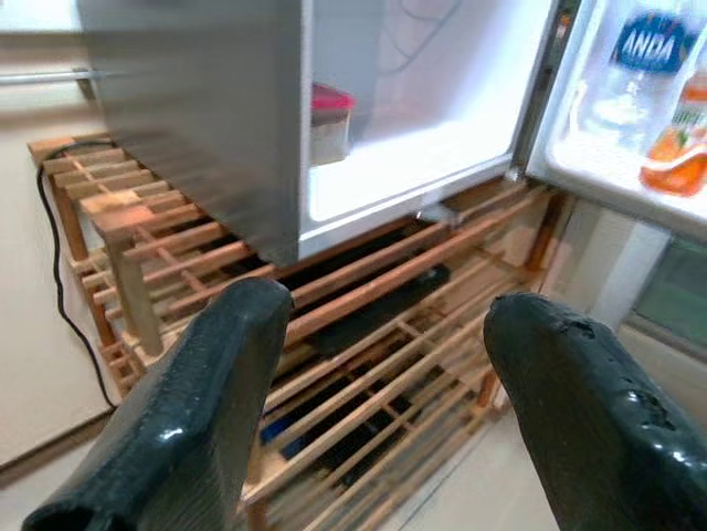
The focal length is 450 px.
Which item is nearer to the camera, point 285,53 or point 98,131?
point 285,53

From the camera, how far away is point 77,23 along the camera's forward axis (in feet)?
1.66

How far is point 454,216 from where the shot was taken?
0.53 m

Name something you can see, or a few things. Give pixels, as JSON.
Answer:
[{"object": "pink lid", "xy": [330, 100]}]

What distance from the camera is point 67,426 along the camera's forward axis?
787mm

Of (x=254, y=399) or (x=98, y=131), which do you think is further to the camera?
(x=98, y=131)

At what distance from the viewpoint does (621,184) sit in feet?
1.63

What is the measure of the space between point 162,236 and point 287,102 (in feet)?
0.68

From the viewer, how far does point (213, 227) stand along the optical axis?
432mm

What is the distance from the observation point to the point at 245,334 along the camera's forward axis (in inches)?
2.95

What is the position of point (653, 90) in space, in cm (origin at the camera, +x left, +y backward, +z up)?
(-30.8, -45.1, 17.2)

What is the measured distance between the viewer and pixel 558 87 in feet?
1.66

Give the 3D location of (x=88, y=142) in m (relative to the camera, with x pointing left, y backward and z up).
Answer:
(0.333, -0.566, 0.149)

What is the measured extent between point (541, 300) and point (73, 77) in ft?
2.02

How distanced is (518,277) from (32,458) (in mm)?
896

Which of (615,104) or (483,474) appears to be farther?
(483,474)

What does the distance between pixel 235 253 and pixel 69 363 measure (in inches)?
19.87

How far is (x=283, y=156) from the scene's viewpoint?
0.34 metres
